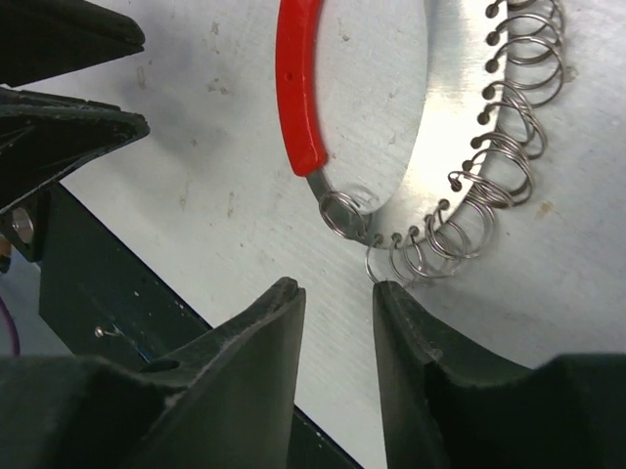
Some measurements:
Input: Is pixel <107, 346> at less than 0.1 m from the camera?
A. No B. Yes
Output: A.
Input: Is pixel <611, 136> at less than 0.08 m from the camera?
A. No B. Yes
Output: A.
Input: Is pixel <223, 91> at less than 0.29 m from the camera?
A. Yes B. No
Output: A.
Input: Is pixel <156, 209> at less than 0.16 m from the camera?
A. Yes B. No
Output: B.
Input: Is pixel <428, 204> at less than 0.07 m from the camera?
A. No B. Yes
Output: A.
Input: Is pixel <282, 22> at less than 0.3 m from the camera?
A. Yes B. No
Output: A.
